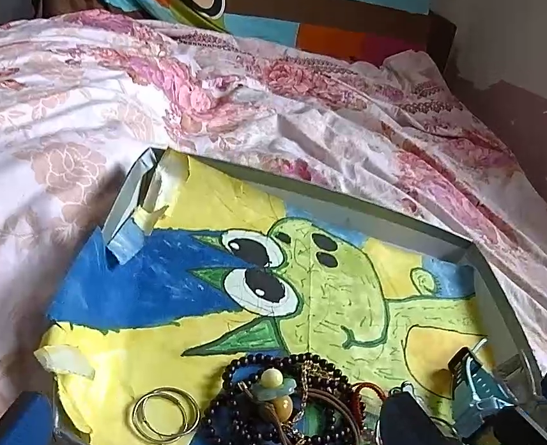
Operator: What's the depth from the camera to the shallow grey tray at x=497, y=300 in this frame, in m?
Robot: Roughly 0.342 meters.
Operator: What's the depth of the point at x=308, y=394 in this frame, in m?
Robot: Roughly 0.212 meters.
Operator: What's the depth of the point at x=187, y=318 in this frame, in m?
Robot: Roughly 0.234 meters.
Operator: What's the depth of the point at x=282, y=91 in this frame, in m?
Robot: Roughly 0.928 meters.
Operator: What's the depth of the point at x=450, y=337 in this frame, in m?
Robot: Roughly 0.308 meters.
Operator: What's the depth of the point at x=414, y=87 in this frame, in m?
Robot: Roughly 1.309 meters.
